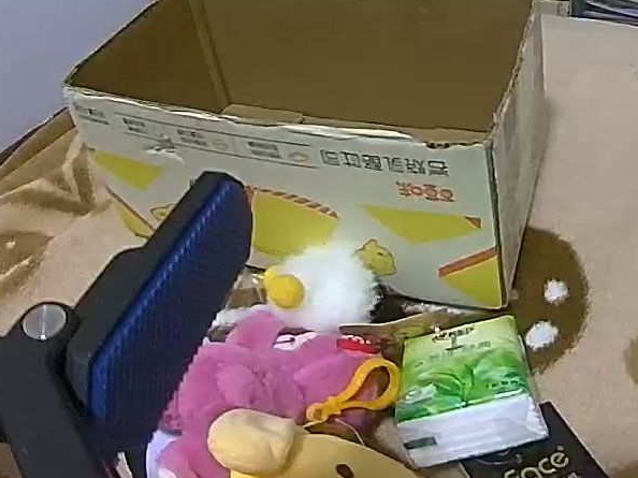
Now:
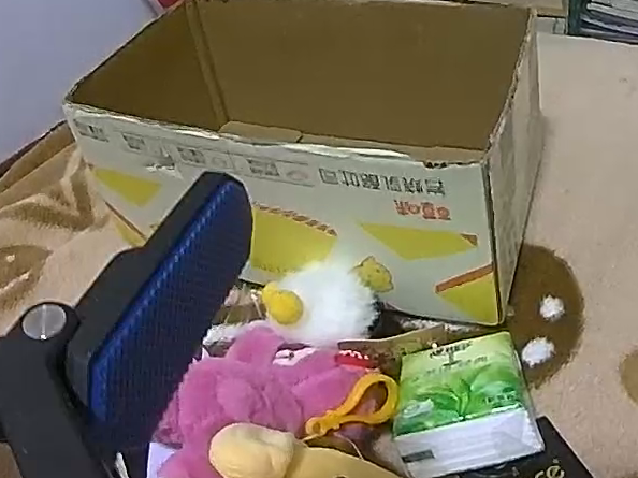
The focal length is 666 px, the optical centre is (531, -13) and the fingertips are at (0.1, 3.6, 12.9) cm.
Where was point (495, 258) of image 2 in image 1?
[499, 241]
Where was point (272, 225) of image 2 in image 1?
[273, 208]
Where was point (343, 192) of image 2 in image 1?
[345, 174]
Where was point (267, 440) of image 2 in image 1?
[268, 427]
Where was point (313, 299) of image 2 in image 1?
[314, 283]
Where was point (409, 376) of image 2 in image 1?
[412, 361]
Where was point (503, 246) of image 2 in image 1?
[507, 229]
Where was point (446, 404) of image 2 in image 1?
[449, 389]
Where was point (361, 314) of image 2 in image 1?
[363, 298]
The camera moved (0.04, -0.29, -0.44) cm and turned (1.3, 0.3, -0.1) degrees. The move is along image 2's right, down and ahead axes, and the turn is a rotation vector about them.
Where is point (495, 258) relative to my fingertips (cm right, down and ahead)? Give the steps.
Match in image 1: (499, 241)
Lens distortion: too large to triangulate
Estimated depth ~ 28.2 cm
Right of the camera ~ -1.6 cm
Down from the camera ~ 12.2 cm
Offset = (right, down, depth) - fingertips = (-1.6, 12.2, 28.2) - (0.1, 3.6, 12.9) = (-1.7, 8.6, 15.3) cm
Would closing now pinch that exact spot? no
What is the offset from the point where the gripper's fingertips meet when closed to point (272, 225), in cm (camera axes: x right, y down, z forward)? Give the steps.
Match in image 1: (273, 208)
Lens distortion: too large to triangulate
Estimated depth ~ 29.3 cm
Right of the camera ~ -12.7 cm
Down from the camera ~ 11.6 cm
Offset = (right, down, depth) - fingertips = (-12.7, 11.6, 29.3) - (0.1, 3.6, 12.9) = (-12.8, 8.0, 16.4) cm
Would closing now pinch that exact spot? no
